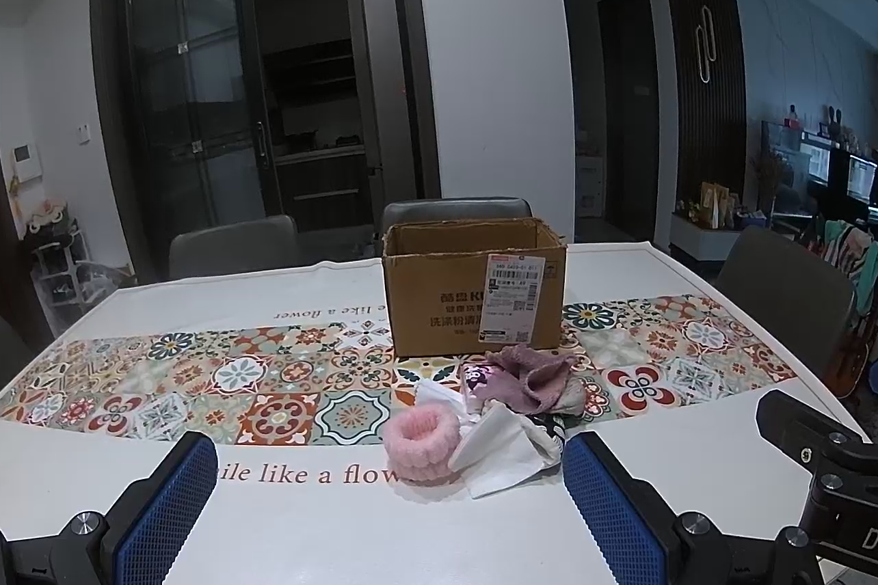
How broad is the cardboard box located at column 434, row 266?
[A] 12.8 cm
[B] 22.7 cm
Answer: B
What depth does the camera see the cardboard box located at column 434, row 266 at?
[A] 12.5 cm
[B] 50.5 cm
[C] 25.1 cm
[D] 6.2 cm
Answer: B
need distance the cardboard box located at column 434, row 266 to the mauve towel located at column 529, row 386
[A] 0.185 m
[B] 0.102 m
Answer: A
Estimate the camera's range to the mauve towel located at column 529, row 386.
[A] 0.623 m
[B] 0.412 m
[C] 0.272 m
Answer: B
